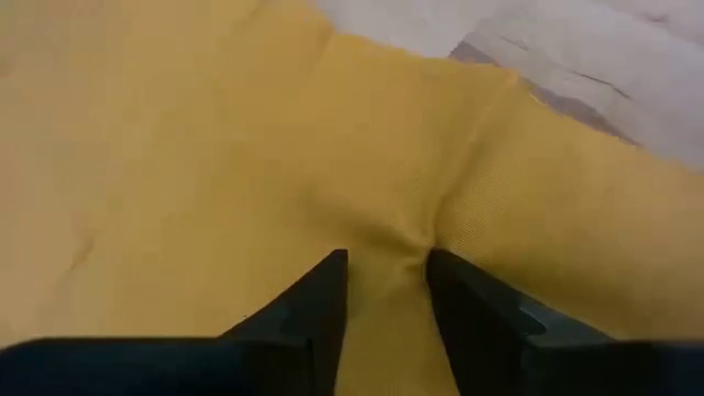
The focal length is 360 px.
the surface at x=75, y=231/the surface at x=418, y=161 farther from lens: The surface at x=75, y=231.
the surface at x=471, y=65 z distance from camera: 12 cm.
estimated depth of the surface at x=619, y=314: 10 cm.
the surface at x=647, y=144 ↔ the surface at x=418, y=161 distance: 7 cm.
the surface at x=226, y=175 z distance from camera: 14 cm.
